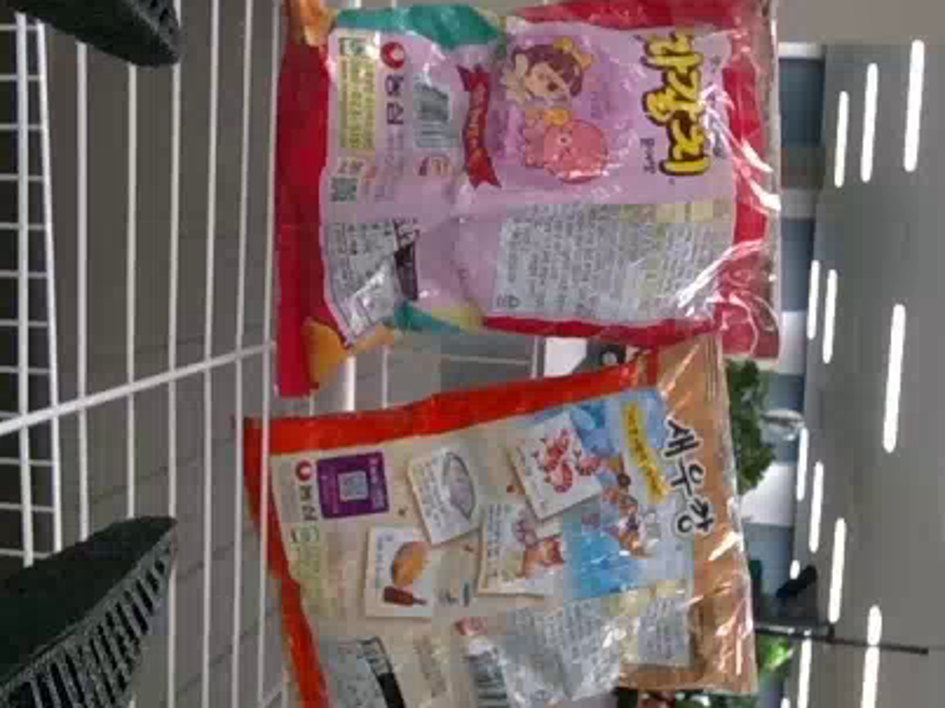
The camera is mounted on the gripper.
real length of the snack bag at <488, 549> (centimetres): 20
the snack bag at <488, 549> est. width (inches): 5
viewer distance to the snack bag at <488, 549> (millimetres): 390
